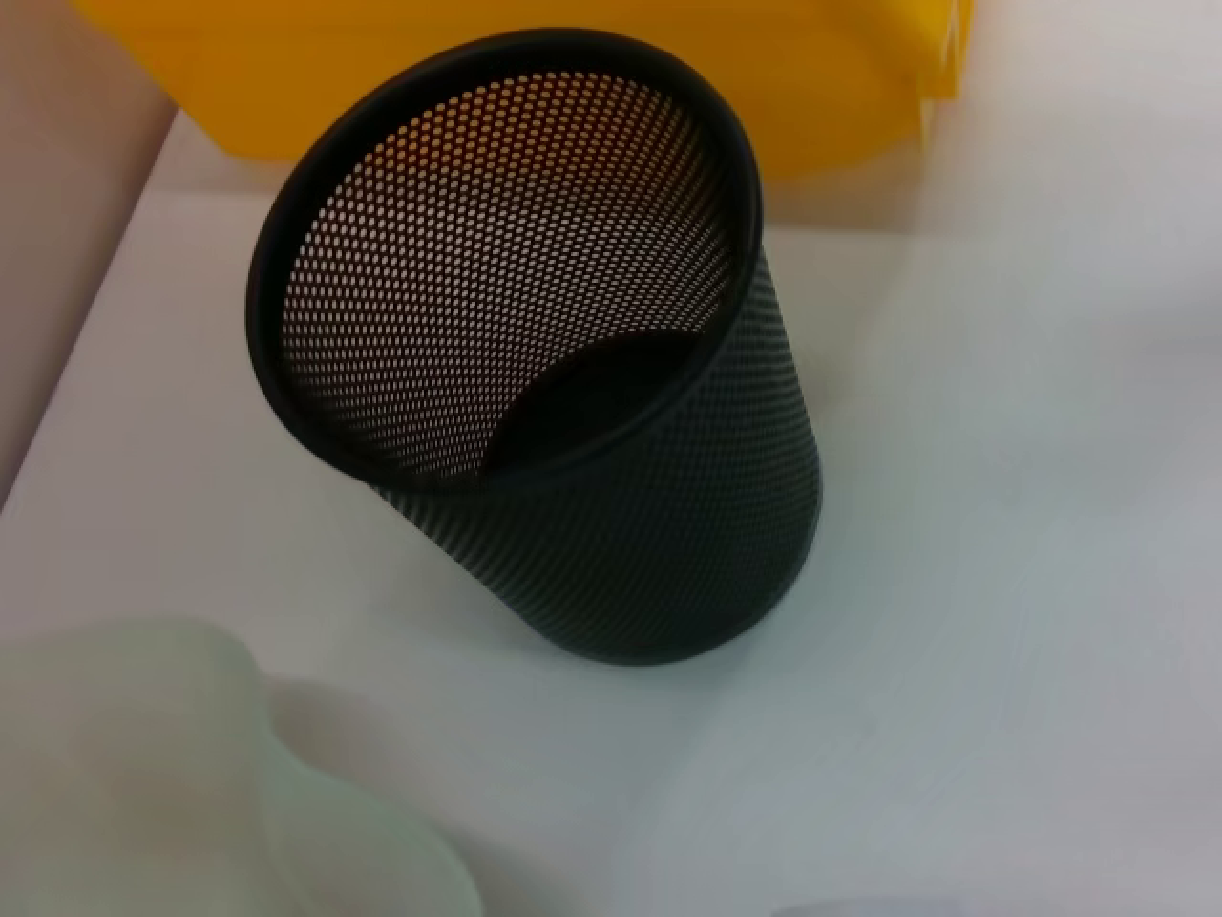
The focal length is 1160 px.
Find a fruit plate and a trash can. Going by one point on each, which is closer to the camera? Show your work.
Fruit plate: pixel (193, 791), depth ≈ 24.3 cm
Trash can: pixel (575, 79), depth ≈ 20.2 cm
Compare the depths: 20.2 < 24.3
Closer to the camera: trash can
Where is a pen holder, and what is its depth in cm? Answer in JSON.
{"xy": [556, 365], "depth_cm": 27.8}
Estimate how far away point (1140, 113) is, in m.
0.272
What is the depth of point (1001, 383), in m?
0.255
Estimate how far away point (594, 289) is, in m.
0.261
